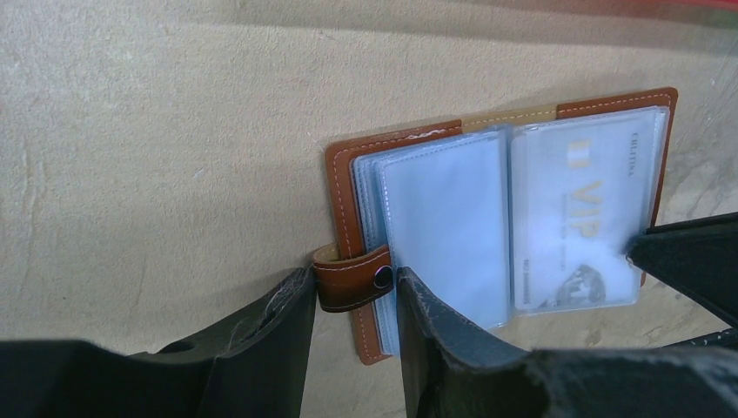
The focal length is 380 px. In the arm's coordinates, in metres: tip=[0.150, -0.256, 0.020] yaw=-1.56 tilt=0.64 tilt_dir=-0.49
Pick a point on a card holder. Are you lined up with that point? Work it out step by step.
Card holder: at (354, 282)
Where the gripper would land if lowered straight down: (355, 275)
Offset right in the picture ≈ -0.002 m
Offset up in the picture ≈ 0.000 m
Picture right, in the arm's axes = (cos(yaw), sin(yaw)) = (cos(-1.56), sin(-1.56)) = (0.011, -1.000)
Picture up, in the arm's axes = (-sin(yaw), cos(yaw)) = (1.000, 0.011)
Move = offset right · picture right + offset up · picture up = -0.002 · (0.011, -1.000) + 0.000 · (1.000, 0.011) = (0.000, 0.002) m
Target = tip + move = (0.150, -0.256) + (0.000, 0.002) = (0.150, -0.254) m
Distance to move = √(0.000² + 0.002²) = 0.002 m
Lined up (within 0.02 m)? 0.002 < 0.02, so yes
